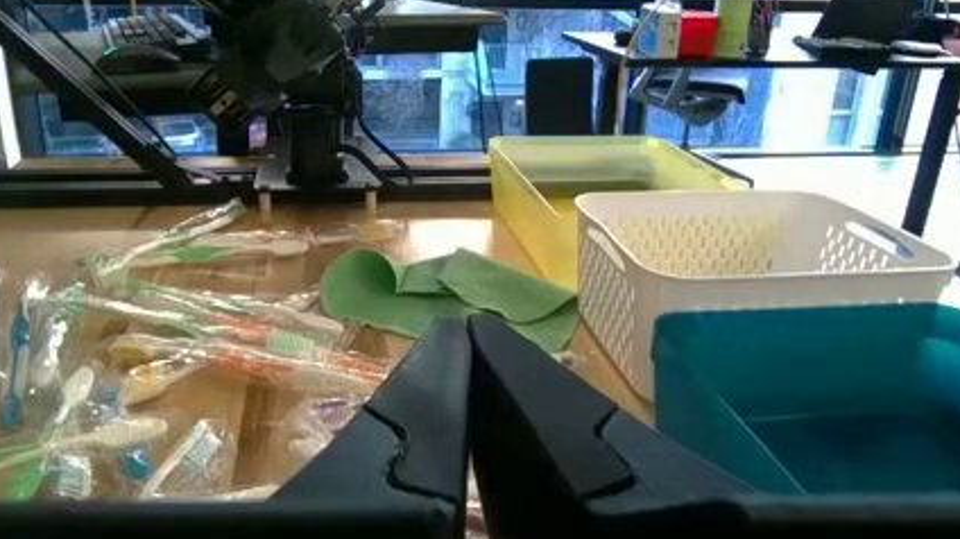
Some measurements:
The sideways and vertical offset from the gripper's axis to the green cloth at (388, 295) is 25 mm to the left and 190 mm down.
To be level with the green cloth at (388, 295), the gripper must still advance 391 mm.
